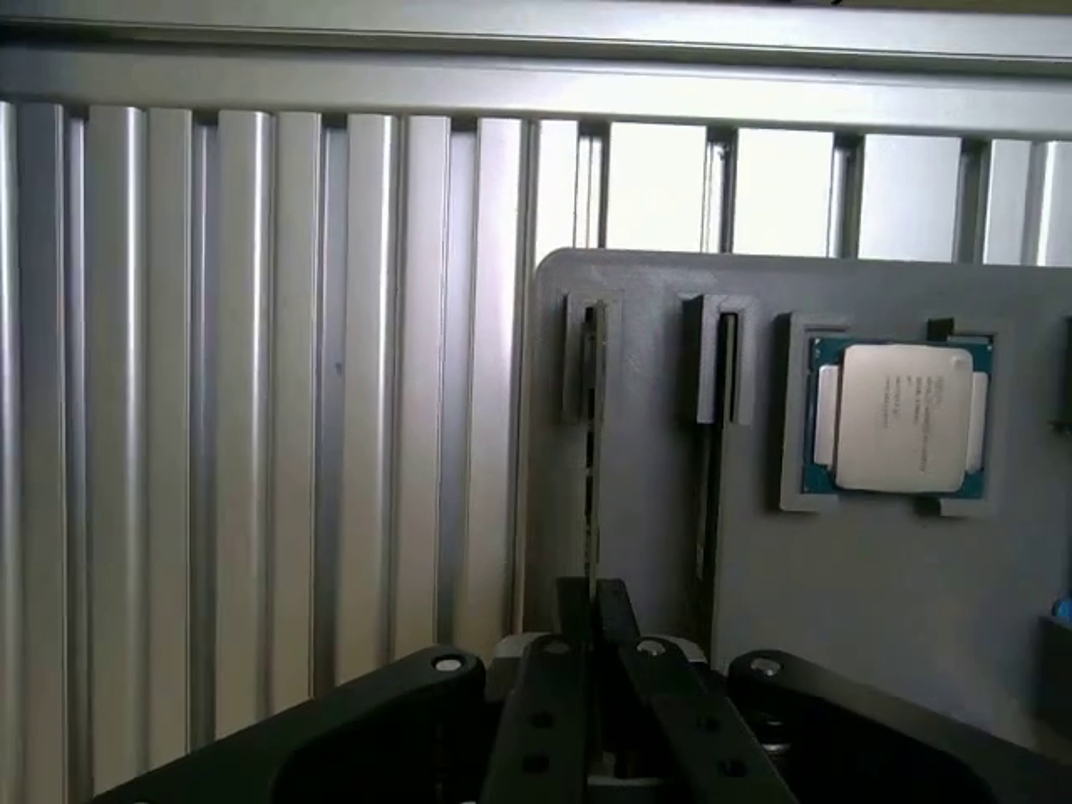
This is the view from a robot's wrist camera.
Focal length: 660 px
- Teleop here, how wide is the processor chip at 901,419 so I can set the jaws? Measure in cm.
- Approx. 3.8 centimetres.
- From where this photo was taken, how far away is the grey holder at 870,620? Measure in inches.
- Approx. 8.0 inches.
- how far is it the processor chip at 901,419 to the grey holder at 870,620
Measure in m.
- Approx. 0.065 metres.
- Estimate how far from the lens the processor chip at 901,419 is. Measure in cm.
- Approx. 18.6 centimetres.
